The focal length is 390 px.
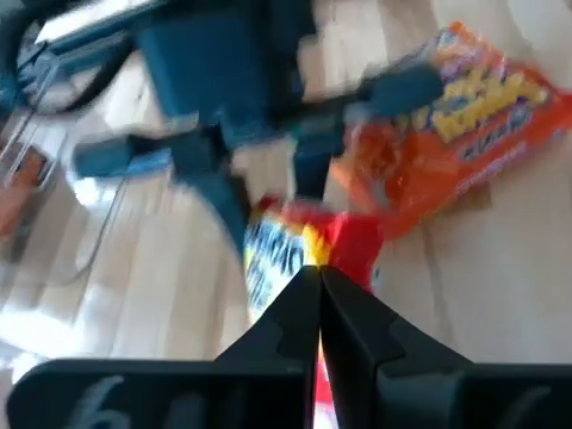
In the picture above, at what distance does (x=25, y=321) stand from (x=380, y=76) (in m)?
0.337

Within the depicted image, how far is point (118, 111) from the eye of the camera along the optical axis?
0.441 meters

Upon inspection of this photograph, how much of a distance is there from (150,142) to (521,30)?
0.285 metres

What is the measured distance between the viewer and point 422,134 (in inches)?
8.88

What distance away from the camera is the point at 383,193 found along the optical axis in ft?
0.736

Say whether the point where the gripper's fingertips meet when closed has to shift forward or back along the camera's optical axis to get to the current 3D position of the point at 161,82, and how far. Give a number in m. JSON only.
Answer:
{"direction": "forward", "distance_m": 0.025}

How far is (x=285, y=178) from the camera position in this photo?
30.1cm

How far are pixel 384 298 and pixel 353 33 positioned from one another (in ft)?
0.843

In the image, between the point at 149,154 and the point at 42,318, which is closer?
the point at 149,154

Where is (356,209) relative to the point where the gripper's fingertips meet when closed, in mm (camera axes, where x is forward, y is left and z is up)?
(154, -38, 24)

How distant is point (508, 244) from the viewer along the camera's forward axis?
8.51 inches

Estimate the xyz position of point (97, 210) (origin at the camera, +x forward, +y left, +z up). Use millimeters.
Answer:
(363, 178, 4)

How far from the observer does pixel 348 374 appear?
0.244 ft

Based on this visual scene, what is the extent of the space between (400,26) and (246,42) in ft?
0.873

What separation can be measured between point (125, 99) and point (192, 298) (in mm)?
286

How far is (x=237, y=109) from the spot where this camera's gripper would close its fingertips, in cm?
7.1

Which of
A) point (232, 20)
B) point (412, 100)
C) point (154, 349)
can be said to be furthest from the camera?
point (154, 349)

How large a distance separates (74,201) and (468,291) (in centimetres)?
35.9

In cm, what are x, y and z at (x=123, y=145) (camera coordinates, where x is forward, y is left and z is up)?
(18.4, 7.8, 3.3)

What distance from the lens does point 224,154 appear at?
0.198m

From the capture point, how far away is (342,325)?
0.078m

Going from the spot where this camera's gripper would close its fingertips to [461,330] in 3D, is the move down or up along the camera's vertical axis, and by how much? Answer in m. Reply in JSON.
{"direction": "down", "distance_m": 0.042}

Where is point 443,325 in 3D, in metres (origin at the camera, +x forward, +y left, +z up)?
(0.207, -0.085, -0.060)

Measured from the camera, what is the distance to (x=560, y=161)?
0.229 m

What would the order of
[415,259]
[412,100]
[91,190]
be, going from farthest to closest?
[91,190] > [415,259] > [412,100]

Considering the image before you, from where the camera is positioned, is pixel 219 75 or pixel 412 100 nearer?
pixel 219 75

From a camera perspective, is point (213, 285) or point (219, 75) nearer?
point (219, 75)
